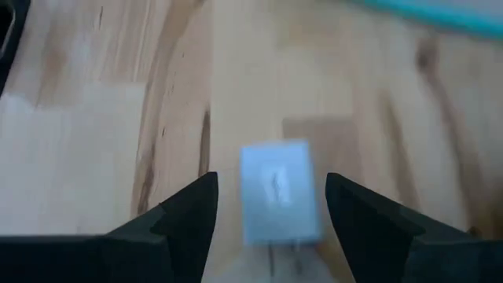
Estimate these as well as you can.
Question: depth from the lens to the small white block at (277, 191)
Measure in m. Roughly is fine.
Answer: ~0.12 m

